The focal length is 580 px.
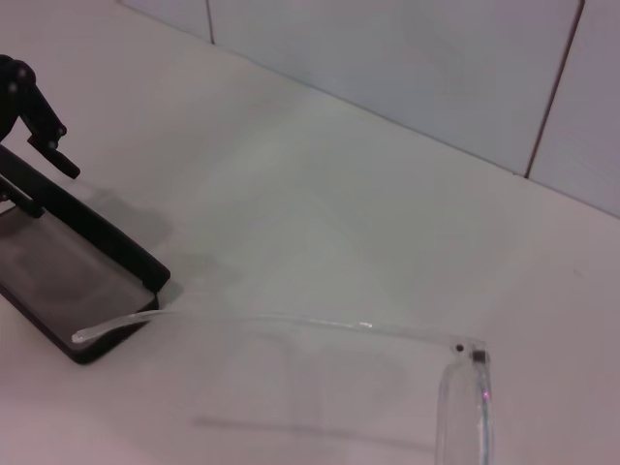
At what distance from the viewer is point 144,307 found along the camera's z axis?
1.521 ft

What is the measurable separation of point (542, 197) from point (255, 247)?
0.28m

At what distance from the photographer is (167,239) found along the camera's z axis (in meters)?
0.52

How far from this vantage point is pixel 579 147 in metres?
0.53

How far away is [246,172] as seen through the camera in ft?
1.90

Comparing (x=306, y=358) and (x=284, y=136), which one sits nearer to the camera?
(x=306, y=358)

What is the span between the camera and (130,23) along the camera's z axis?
772 millimetres

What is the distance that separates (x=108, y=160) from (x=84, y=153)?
0.086 ft

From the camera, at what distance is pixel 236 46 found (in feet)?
2.28

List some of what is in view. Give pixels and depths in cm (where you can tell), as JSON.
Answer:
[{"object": "pale tiled wall", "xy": [407, 68], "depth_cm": 57.0}, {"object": "clear glasses", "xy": [292, 325]}]

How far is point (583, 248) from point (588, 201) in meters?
0.06

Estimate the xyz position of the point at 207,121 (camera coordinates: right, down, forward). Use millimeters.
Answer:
(-116, -120, 628)

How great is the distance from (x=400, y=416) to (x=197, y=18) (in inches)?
20.78

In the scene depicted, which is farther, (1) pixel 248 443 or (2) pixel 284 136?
(2) pixel 284 136

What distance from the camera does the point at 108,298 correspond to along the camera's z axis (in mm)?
466

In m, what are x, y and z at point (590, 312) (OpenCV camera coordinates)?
(0.219, 0.063, 0.475)

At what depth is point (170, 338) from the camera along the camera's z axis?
1.493 feet
